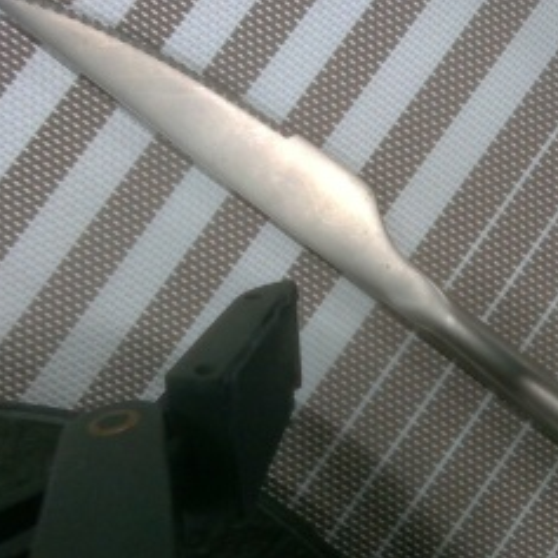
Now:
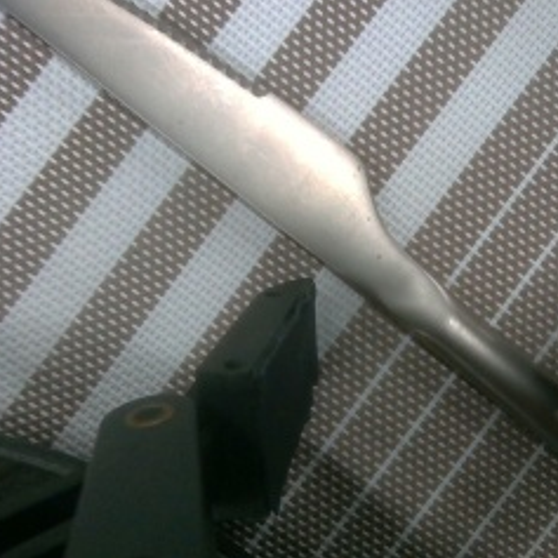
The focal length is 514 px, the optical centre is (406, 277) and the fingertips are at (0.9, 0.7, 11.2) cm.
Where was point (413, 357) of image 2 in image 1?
[417, 349]
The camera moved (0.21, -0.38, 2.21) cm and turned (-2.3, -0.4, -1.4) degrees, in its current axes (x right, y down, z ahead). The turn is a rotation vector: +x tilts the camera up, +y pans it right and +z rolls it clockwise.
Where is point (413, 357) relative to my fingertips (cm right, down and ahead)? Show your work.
In image 1: (417, 349)
Lens distortion: small
Corrected for the turn = (417, 349) rotated by (2.3, 0.4, 1.4) degrees = (419, 328)
Shift in y = 328 − 357 = -29 px
Pixels from centre = 328 − 277 = 51 px
Depth = (focal length × move down − pixels from centre × move ahead) / shift = (514 × (-0.38) − 51 × 2.21) / (-29) = (-195.32 − 112.71) / (-29) = -308.03 / (-29) = 10.6 cm
Right of the camera = (x − centre x) × depth / focal length = (413 − 406) × 10.6 / 514 = 0.1 cm
Down from the camera = (y − centre y) × depth / focal length = (357 − 277) × 10.6 / 514 = 1.6 cm
From the fingertips = (right, down, depth) − fingertips = (0.1, 1.6, 10.6) − (0.9, 0.7, 11.2) = (-0.8, 0.9, -0.6) cm
Between the fingers? yes
